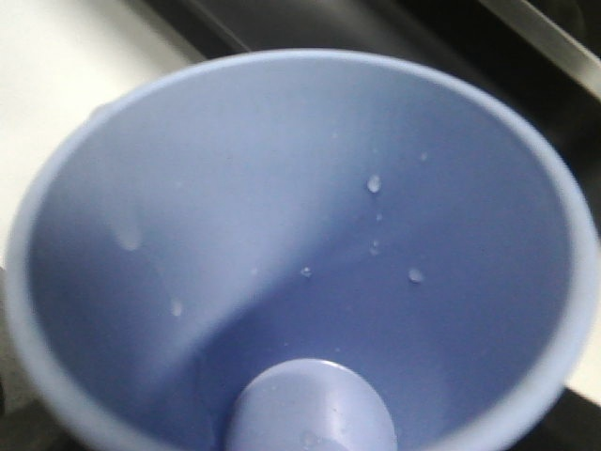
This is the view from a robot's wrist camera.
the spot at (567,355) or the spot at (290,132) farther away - the spot at (290,132)
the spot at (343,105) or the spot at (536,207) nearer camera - the spot at (536,207)
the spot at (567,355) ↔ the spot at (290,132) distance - 3.5 inches
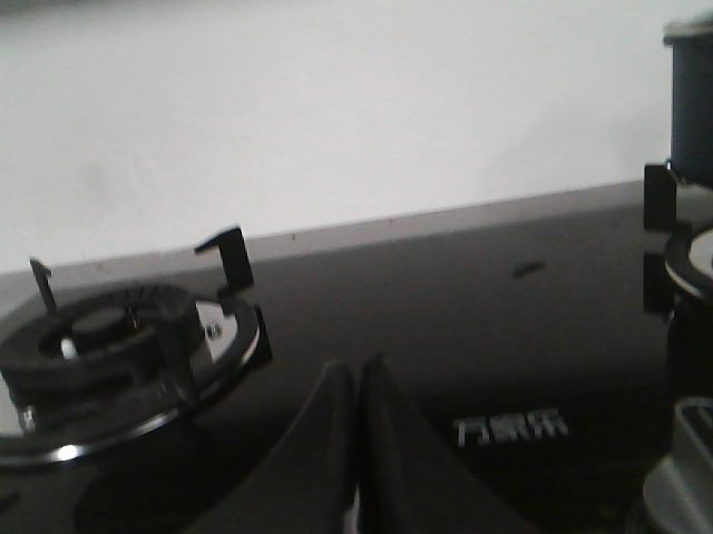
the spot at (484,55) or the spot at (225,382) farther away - the spot at (484,55)
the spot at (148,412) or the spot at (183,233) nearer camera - the spot at (148,412)
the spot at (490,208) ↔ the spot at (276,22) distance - 10.8 inches
